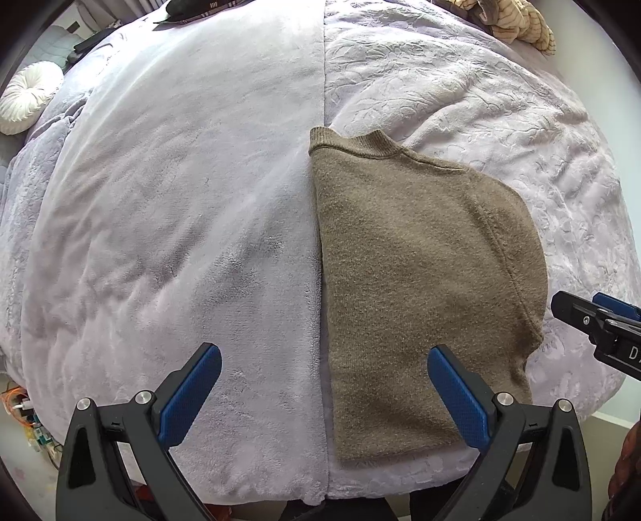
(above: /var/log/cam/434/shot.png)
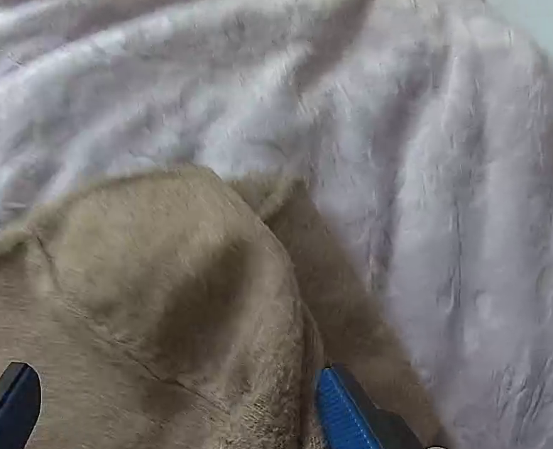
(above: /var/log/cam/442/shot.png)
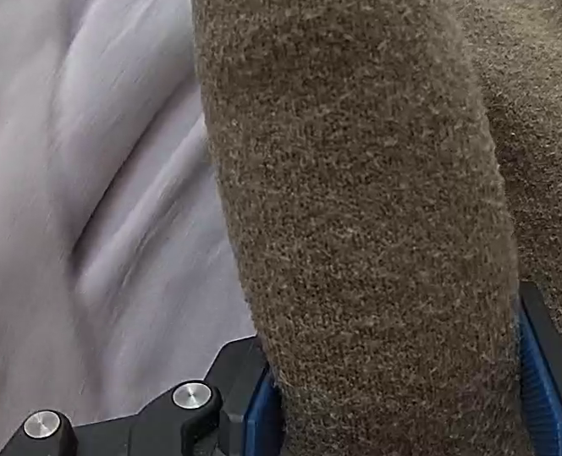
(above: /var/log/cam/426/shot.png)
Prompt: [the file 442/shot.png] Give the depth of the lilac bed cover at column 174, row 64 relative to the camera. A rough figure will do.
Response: About 28 cm

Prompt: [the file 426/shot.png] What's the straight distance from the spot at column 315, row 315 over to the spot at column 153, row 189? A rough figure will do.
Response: About 13 cm

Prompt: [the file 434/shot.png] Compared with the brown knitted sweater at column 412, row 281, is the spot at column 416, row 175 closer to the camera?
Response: No

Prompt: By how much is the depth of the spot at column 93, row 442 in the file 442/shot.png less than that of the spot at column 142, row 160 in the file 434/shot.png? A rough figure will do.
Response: 8 cm

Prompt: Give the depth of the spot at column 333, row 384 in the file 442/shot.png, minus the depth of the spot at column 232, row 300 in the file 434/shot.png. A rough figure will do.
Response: -10 cm

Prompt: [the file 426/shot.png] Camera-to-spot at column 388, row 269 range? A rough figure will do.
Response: About 9 cm

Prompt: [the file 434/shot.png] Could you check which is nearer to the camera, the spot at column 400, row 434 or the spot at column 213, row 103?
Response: The spot at column 400, row 434

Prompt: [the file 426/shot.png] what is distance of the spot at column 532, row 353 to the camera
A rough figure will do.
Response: About 9 cm

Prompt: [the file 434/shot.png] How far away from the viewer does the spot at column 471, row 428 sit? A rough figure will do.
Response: About 6 cm

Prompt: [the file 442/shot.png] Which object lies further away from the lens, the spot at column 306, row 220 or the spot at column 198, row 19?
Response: The spot at column 198, row 19

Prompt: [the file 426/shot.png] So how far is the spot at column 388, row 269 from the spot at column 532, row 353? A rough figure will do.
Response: About 3 cm

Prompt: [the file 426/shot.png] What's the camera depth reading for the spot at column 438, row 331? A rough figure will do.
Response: About 9 cm

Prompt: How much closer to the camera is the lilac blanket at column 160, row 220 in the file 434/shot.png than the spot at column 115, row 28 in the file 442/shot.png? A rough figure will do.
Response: 9 cm

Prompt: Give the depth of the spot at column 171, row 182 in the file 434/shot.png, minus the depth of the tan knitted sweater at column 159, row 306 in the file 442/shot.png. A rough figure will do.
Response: 5 cm

